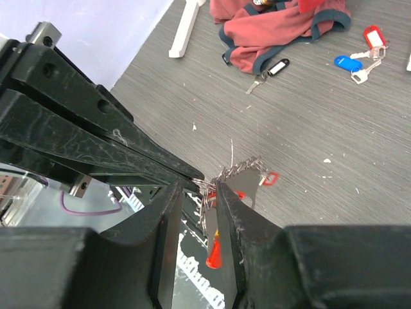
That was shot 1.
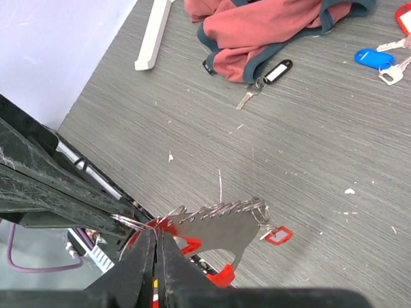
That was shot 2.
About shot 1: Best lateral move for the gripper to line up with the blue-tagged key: right.
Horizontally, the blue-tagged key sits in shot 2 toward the right.
